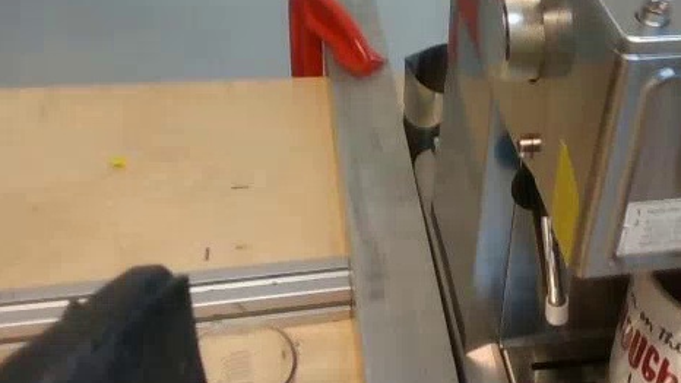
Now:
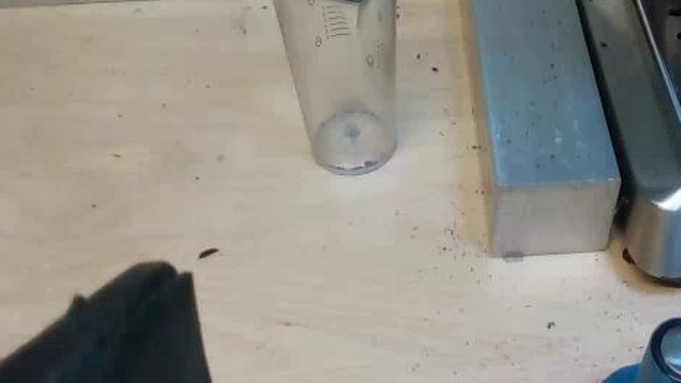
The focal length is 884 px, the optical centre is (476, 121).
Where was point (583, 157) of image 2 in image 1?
out of view
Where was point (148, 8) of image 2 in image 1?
hidden
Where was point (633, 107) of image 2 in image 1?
out of view
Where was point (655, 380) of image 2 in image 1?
out of view
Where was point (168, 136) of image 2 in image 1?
out of view
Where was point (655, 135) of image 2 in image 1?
out of view
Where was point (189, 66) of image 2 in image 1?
out of view
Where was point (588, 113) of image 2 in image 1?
out of view
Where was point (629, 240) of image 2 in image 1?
out of view
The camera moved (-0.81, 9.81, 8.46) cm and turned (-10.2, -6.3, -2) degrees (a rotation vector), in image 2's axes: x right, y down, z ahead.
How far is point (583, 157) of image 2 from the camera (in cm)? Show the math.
Match in image 1: out of view, so can't triangulate
Depth ≈ 35.5 cm
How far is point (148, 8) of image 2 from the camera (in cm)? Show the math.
Match in image 1: hidden, so can't triangulate
Depth ≈ 48.0 cm
